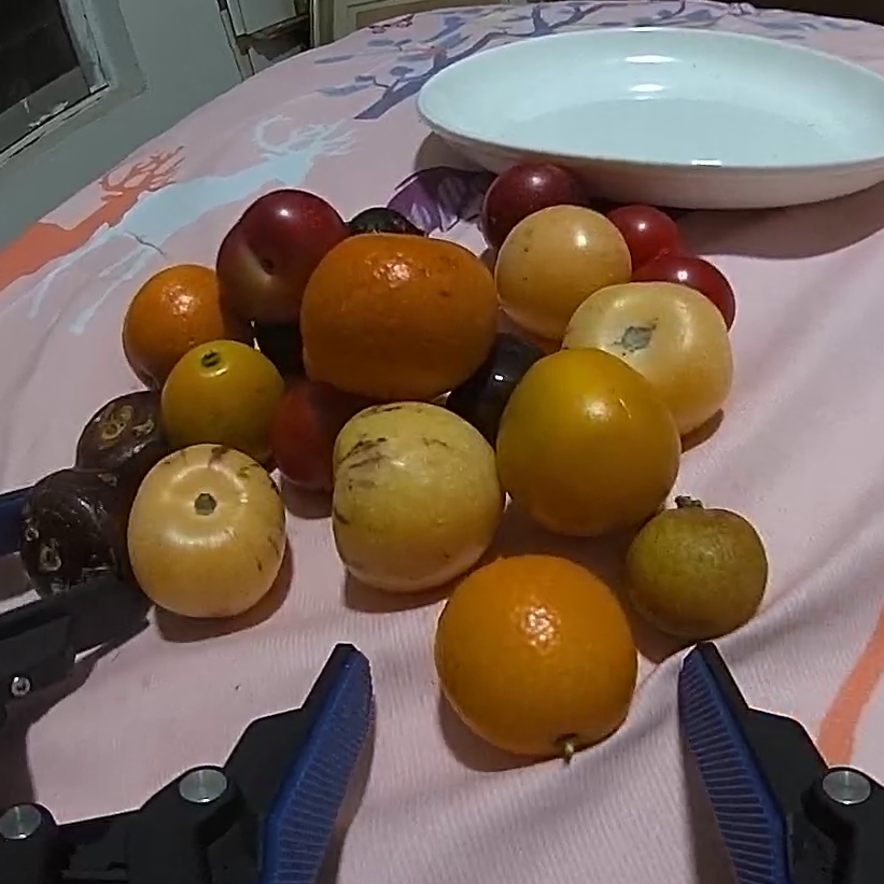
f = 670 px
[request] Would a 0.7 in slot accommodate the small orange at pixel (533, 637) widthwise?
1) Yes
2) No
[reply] 2
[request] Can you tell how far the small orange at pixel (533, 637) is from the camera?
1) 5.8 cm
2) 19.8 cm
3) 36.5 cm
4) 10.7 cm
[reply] 4
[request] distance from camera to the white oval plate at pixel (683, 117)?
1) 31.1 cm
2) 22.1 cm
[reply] 1
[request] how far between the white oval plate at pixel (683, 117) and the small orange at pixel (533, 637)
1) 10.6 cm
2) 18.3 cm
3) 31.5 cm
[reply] 3
